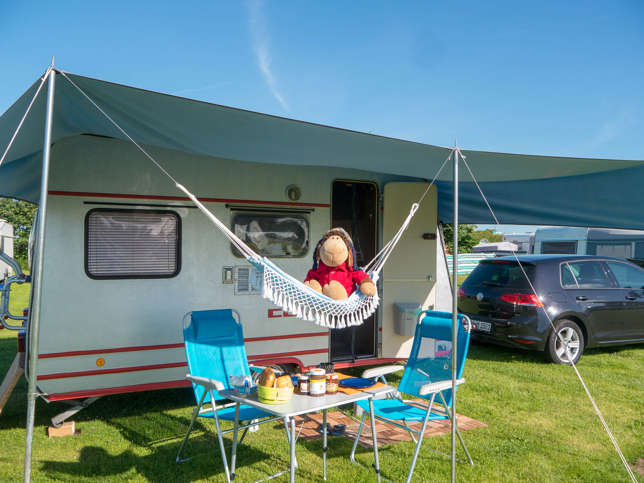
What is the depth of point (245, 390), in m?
2.98
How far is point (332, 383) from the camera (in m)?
3.03
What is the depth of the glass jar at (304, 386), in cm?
297.9
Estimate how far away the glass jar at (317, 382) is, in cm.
291.8
